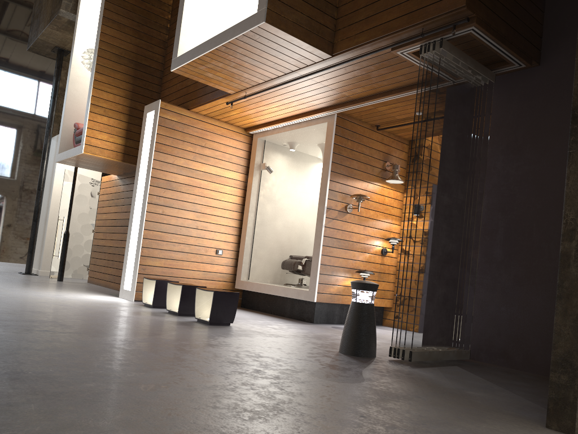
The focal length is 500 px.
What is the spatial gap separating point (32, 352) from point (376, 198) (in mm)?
5658

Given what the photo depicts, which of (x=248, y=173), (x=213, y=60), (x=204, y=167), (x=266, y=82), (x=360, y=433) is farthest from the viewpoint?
(x=248, y=173)

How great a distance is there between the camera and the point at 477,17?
433 centimetres

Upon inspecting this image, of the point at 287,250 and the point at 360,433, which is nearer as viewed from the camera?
the point at 360,433

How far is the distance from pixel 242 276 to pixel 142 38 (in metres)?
4.46

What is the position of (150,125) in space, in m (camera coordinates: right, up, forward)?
(-2.16, 1.82, 7.79)

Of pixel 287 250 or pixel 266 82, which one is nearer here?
pixel 266 82

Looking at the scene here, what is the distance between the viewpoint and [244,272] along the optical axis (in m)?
8.47

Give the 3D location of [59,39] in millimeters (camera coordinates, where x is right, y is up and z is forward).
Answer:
(-4919, 4329, 10718)

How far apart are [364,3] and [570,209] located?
3.37 metres

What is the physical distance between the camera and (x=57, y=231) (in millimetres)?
10453

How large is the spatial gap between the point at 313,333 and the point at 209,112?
13.2 feet

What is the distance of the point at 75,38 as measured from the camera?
9.34m

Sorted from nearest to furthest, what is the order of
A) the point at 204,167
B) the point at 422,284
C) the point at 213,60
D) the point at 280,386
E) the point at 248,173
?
the point at 280,386 → the point at 422,284 → the point at 213,60 → the point at 204,167 → the point at 248,173

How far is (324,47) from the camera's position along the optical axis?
5363 mm

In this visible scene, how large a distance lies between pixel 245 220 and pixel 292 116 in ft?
6.39

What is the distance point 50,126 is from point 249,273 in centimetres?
620

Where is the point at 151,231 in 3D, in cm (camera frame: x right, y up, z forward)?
(-209, 16, 760)

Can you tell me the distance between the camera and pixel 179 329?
4972 millimetres

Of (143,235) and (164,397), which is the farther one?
(143,235)

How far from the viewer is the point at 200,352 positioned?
3.85 m

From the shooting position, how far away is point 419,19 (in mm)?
4558

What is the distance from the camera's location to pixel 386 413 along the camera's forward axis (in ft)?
8.71
